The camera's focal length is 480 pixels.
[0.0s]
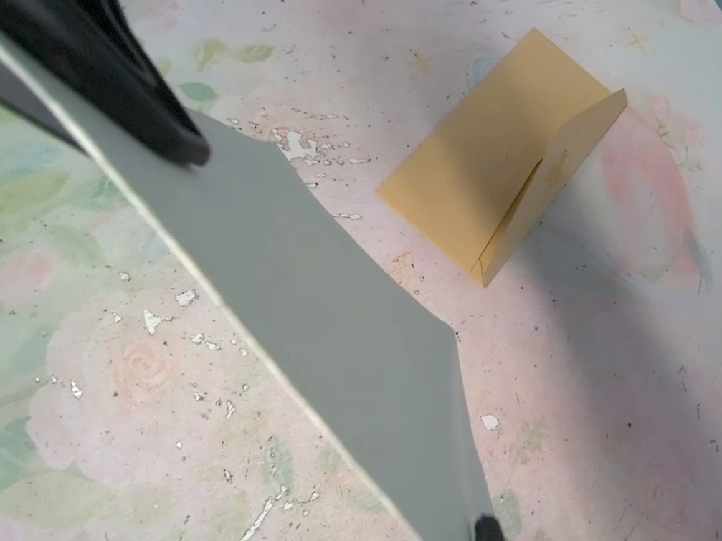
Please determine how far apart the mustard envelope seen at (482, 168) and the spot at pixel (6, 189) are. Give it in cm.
34
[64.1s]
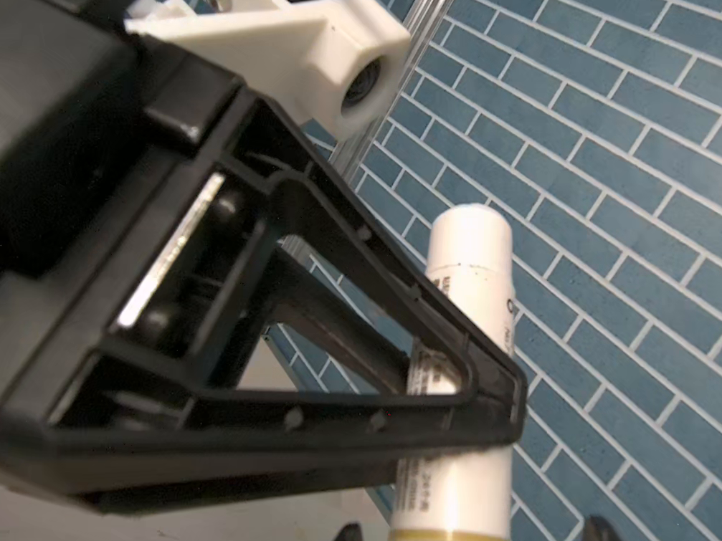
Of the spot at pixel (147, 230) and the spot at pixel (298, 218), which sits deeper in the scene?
spot at pixel (298, 218)
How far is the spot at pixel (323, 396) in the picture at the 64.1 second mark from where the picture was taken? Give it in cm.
8
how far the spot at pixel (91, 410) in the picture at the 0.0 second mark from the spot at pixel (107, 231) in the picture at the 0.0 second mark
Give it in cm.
11
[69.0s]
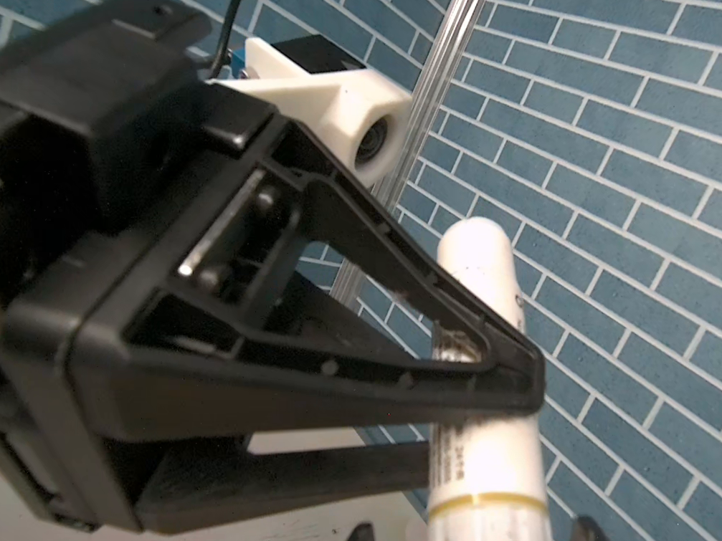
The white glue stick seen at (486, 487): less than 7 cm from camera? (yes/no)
no
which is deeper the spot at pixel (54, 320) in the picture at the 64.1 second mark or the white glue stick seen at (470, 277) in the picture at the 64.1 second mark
white glue stick seen at (470, 277) in the picture at the 64.1 second mark
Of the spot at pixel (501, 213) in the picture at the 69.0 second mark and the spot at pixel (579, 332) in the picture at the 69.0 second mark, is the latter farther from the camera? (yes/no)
no
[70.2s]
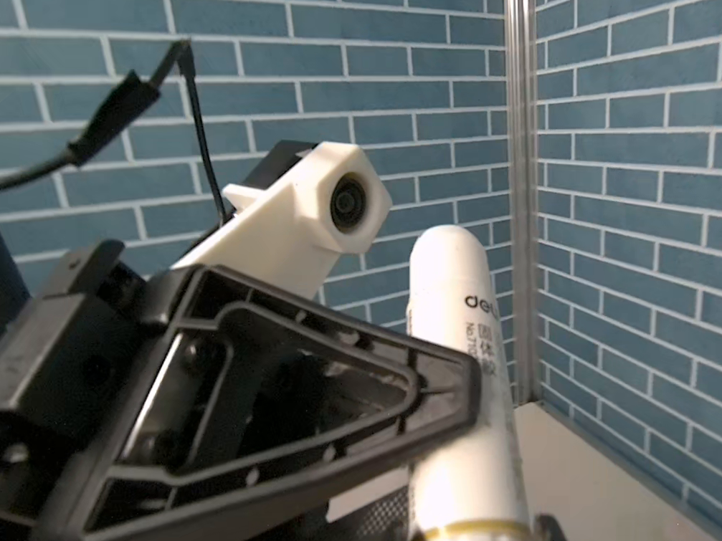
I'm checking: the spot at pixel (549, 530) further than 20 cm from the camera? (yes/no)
no
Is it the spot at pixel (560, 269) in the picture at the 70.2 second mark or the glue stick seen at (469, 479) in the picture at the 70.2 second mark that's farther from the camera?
spot at pixel (560, 269) in the picture at the 70.2 second mark
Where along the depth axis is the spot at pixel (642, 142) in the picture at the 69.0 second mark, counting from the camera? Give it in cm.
50
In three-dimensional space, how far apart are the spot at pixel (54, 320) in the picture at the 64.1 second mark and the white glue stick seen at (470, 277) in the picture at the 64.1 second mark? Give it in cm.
8
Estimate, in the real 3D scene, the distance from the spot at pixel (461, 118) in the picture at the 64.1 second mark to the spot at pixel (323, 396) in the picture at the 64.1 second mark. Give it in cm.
65
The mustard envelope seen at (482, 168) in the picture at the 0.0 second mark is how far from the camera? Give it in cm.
39
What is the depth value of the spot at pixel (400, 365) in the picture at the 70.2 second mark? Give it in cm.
11
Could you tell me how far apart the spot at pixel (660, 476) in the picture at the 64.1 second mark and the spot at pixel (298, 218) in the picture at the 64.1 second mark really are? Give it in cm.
50
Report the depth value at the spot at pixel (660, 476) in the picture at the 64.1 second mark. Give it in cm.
43
